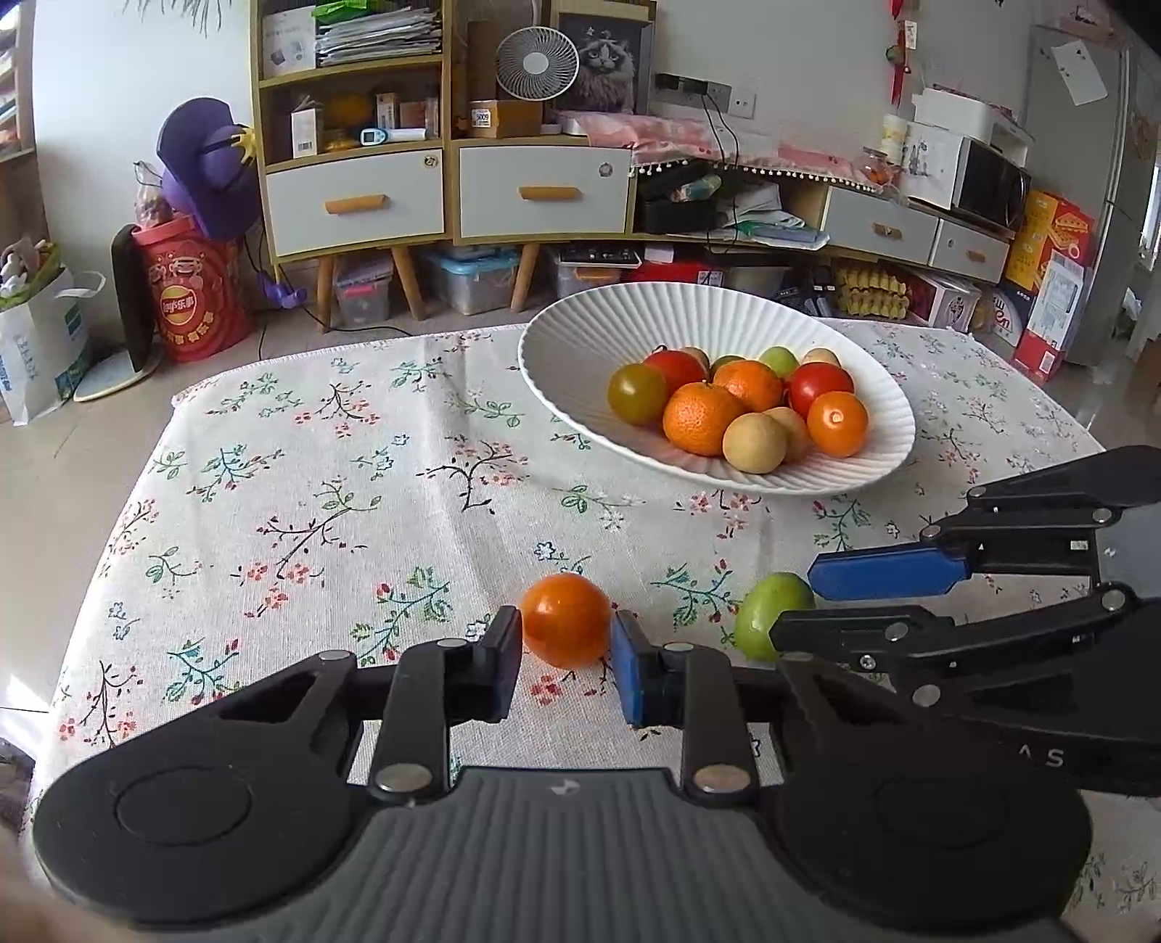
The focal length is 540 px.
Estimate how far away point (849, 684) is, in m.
0.08
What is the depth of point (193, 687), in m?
0.16
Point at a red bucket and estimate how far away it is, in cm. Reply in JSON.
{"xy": [189, 298], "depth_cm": 91.3}
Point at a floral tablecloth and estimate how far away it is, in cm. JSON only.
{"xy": [327, 508], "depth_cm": 23.0}
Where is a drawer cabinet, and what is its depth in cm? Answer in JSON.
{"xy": [450, 189], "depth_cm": 92.4}
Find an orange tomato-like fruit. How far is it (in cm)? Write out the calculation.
Position in the image: (567, 617)
Endpoints: (560, 573), (575, 668)
Apparent size = √((575 − 560)² + (668 − 573)²) = 96 px
True size ≈ 2.8 cm
Distance from the camera = focal length × true size ÷ apparent size = 540 × 2.8 ÷ 96 = 15.8 cm
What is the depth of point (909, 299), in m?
1.42
